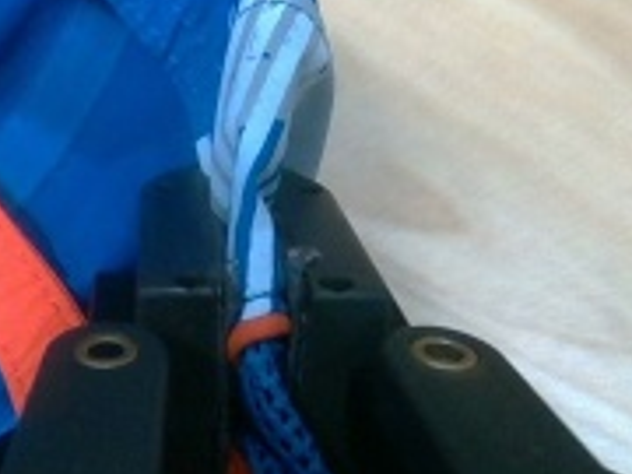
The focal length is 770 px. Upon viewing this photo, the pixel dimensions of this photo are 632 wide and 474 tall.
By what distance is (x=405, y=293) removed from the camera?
13.9 cm

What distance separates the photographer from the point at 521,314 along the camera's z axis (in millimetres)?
143

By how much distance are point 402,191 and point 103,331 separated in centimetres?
8.3

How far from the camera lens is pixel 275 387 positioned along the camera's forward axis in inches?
3.23

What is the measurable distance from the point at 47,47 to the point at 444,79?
0.078m

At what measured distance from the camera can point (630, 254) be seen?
0.152 meters

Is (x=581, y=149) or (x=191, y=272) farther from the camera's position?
(x=581, y=149)

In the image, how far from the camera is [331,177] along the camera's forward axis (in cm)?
14.4

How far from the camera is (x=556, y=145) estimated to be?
156 mm

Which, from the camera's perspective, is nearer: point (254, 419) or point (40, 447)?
point (40, 447)

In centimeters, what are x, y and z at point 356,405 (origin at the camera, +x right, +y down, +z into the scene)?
(0.4, 1.7, 7.9)

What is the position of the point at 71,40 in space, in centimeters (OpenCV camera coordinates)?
(-3.8, -3.1, 11.5)

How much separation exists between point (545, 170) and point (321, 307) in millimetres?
88

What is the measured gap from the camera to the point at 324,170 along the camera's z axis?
0.471 ft

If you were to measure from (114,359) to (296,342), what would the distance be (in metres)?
0.020

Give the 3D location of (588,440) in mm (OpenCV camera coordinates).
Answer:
(43, 33, 138)

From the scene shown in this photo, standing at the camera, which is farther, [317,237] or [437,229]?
[437,229]

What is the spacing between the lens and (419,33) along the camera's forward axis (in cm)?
15.8

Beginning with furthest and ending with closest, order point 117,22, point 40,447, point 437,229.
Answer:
point 437,229
point 117,22
point 40,447

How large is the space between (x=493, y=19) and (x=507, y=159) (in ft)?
0.103

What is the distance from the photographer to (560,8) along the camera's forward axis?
6.61 inches

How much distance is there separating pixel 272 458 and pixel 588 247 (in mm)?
89

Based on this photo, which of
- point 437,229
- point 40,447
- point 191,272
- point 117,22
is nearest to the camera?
point 40,447
